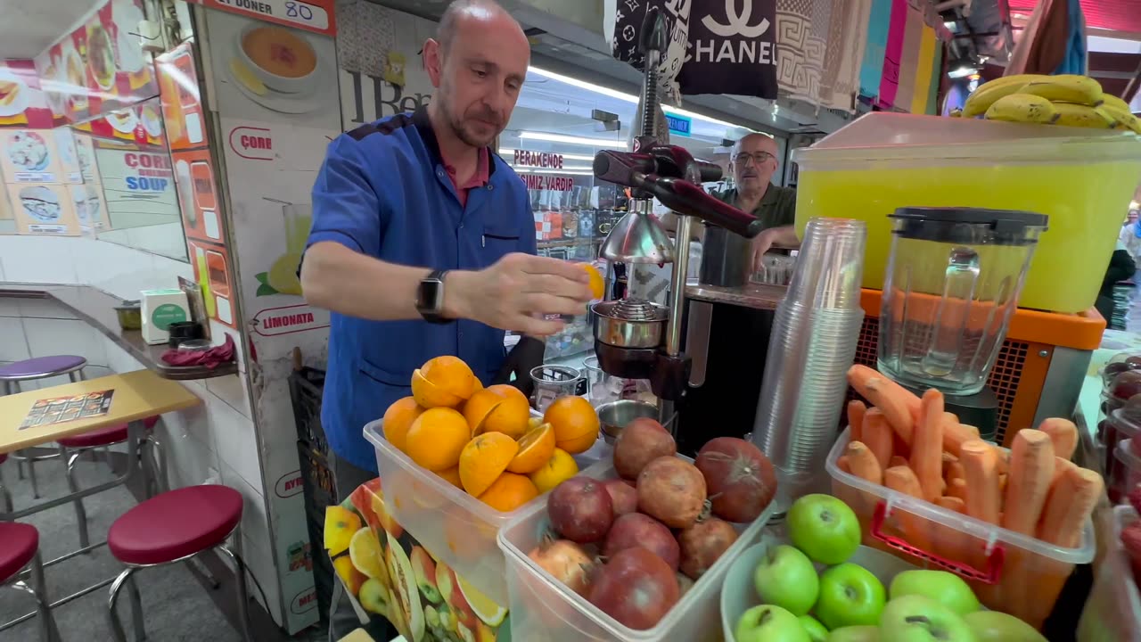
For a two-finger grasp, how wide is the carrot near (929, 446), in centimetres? 3.1
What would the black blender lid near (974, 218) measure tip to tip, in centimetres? 18.0
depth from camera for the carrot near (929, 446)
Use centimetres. 63.3
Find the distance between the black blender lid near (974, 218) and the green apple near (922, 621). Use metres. 0.461
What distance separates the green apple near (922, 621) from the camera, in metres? 0.448
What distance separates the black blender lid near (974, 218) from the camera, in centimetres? 68.6
